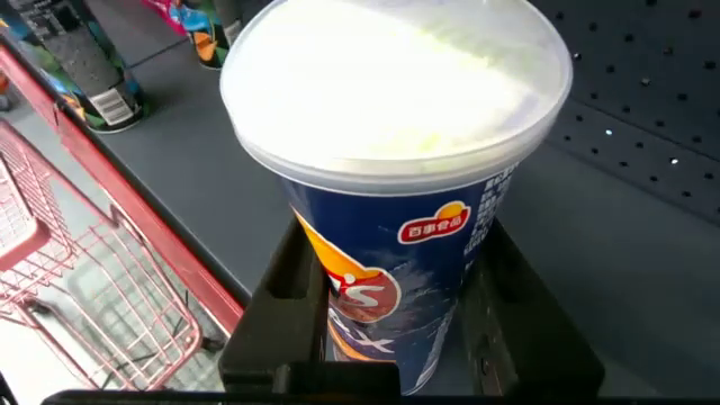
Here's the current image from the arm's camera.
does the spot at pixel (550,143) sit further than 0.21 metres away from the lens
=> Yep.
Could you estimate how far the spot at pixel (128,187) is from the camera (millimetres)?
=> 346 millimetres.
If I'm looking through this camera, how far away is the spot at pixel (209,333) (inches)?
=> 45.5 inches.
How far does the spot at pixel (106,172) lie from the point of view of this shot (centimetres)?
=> 36.7 centimetres.
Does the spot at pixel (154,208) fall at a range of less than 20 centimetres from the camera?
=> Nope.
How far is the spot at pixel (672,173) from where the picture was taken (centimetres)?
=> 30.1 centimetres.
